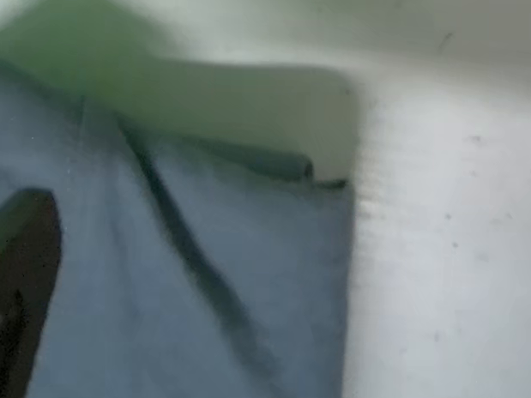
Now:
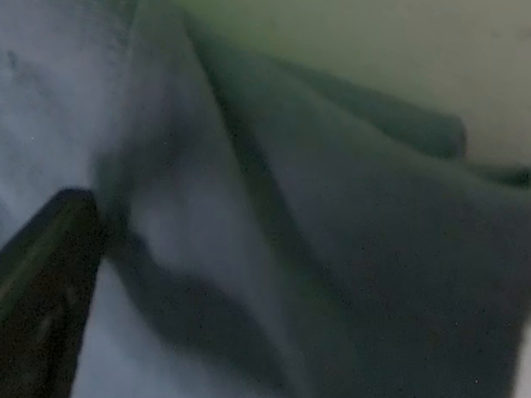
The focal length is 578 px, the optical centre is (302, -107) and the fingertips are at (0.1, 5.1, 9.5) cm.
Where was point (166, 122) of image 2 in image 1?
[107, 191]
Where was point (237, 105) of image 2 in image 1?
[158, 172]
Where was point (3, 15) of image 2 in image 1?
out of view
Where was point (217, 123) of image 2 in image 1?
[145, 187]
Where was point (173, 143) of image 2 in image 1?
[112, 207]
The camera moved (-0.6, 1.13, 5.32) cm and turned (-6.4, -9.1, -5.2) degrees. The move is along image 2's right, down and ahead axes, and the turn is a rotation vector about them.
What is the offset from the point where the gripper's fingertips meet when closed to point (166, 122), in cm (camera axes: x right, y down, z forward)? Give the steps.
Match in image 1: (107, 191)
Lens distortion: small, but non-square pixels can throw off triangulation
Depth ≈ 9.0 cm
Right of the camera ≈ -2.1 cm
Down from the camera ≈ 3.3 cm
From the fingertips = (right, down, depth) − fingertips = (-2.1, 3.3, 9.0) − (0.1, 5.1, 9.5) = (-2.2, -1.8, -0.5) cm
Would closing now pinch that exact spot? maybe
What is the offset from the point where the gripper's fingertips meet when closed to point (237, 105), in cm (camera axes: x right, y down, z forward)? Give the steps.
Match in image 1: (158, 172)
Lens distortion: small, but non-square pixels can throw off triangulation
Depth ≈ 9.3 cm
Right of the camera ≈ -1.1 cm
Down from the camera ≈ 3.2 cm
From the fingertips = (right, down, depth) − fingertips = (-1.1, 3.2, 9.3) − (0.1, 5.1, 9.5) = (-1.2, -1.9, -0.2) cm
Would closing now pinch that exact spot? maybe
